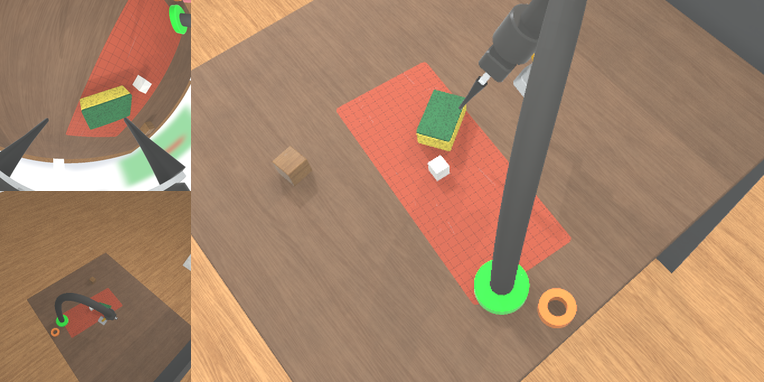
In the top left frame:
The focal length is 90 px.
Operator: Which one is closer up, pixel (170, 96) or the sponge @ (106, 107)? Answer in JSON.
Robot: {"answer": "sponge @ (106, 107)"}
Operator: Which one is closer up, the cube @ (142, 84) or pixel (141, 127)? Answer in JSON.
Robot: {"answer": "cube @ (142, 84)"}
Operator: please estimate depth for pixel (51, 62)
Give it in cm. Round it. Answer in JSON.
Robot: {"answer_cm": 13}
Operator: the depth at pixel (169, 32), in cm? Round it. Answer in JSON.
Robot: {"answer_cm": 13}
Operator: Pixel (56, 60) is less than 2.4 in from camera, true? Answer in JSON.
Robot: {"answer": false}
